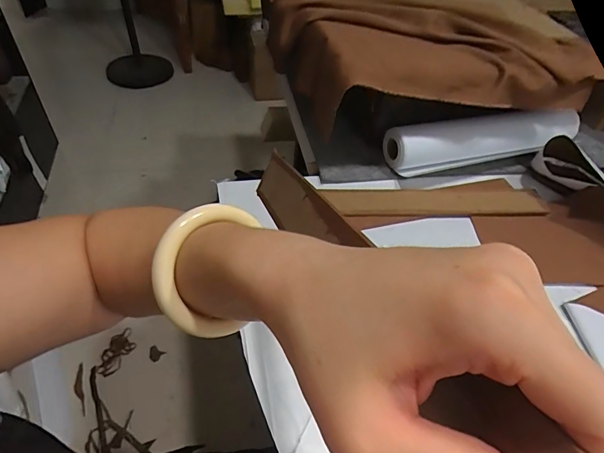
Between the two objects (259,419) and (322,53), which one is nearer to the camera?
(322,53)

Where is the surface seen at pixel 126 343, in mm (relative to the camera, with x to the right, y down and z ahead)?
(-505, 337, 1167)

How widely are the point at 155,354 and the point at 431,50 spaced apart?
41.34 inches

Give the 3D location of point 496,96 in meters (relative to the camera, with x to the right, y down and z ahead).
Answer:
(0.279, -0.188, 0.583)

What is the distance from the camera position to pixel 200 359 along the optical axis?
1186 millimetres

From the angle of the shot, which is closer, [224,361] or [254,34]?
[224,361]

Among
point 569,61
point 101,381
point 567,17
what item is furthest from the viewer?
point 101,381

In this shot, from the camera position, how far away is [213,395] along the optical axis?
1158mm

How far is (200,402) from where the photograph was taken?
1.147 metres

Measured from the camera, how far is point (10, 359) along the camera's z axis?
0.802 feet

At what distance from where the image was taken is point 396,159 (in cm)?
64.7

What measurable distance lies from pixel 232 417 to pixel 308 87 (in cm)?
92.9

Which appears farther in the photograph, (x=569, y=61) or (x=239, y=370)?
(x=239, y=370)

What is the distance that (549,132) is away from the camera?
71.2cm

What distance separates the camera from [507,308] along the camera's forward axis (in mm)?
108

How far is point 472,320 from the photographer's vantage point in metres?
0.110

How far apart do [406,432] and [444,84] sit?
52.1cm

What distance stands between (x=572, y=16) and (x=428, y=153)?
1.716 feet

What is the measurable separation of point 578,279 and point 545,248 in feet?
0.200

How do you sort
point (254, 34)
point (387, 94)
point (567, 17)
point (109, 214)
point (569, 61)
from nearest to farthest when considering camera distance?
point (109, 214)
point (387, 94)
point (569, 61)
point (567, 17)
point (254, 34)

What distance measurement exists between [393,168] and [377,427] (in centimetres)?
57.4

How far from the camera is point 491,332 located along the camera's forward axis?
0.108m

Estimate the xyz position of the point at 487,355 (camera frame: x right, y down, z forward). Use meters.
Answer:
(0.050, 0.035, 0.109)
